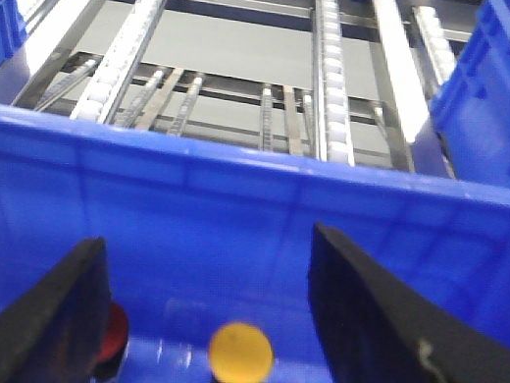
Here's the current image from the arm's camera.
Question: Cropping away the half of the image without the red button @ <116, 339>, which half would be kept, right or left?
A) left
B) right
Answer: A

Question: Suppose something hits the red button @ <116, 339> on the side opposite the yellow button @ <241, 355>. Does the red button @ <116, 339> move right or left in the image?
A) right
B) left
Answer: A

